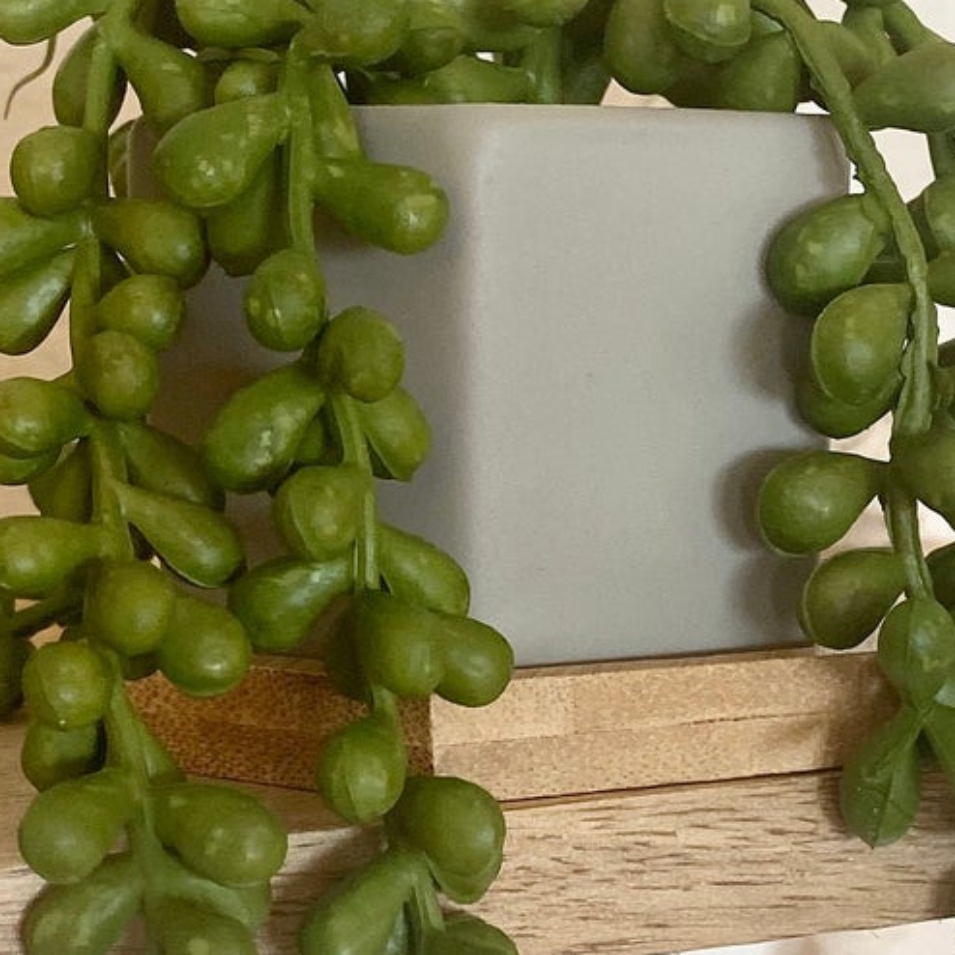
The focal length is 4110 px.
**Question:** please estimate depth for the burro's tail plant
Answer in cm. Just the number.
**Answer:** 44

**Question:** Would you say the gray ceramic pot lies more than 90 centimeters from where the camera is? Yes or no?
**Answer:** no

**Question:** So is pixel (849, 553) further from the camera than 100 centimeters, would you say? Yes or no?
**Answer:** no

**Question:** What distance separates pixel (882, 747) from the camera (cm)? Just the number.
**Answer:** 47

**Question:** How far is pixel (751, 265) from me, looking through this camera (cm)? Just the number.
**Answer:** 47

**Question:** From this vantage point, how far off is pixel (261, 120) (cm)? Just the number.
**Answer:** 44

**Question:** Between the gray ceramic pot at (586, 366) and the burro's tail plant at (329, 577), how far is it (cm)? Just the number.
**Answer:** 5

